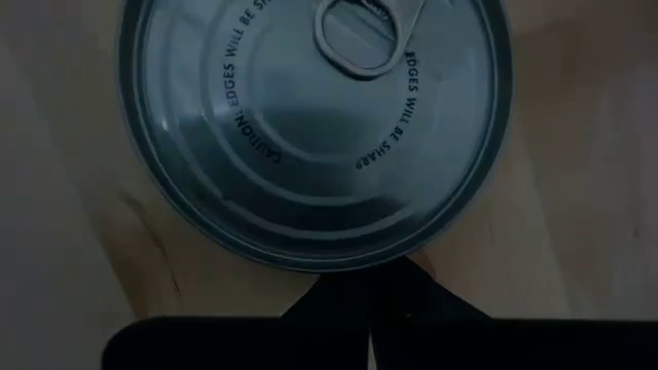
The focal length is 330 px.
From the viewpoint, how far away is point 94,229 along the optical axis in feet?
0.293

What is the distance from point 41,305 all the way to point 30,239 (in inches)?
0.71

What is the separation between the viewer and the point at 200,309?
95mm

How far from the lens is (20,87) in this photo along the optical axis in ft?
0.277

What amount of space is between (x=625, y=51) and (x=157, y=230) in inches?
6.13

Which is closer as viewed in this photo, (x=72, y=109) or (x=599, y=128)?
(x=72, y=109)

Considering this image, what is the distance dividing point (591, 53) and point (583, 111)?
1.8 cm

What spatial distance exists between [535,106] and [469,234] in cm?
4.6

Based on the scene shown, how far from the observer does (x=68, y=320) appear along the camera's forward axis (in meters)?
0.090

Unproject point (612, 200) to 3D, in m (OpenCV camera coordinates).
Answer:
(0.095, 0.005, 0.112)

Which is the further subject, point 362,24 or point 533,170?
point 533,170

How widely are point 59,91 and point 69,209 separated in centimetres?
3.1

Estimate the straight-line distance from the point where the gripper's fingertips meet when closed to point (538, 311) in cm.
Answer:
6.2

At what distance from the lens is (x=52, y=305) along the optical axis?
89mm

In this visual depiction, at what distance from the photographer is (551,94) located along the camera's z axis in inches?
4.16

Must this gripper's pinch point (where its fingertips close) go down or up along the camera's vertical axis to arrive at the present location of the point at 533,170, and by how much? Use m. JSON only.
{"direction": "up", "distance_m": 0.024}

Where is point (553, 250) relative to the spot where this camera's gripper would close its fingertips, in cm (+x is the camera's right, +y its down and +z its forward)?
(6.3, 0.2, 0.0)

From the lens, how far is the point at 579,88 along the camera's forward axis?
107mm

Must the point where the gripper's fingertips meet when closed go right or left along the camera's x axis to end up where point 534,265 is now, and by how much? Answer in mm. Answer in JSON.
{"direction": "right", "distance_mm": 56}

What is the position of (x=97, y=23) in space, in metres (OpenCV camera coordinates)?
(-0.061, -0.043, 0.086)

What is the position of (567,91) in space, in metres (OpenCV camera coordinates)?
(0.076, -0.031, 0.106)

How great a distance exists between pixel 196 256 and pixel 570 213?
0.119m

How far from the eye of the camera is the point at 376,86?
0.087 metres

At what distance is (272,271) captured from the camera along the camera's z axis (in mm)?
98

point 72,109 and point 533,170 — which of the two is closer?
point 72,109
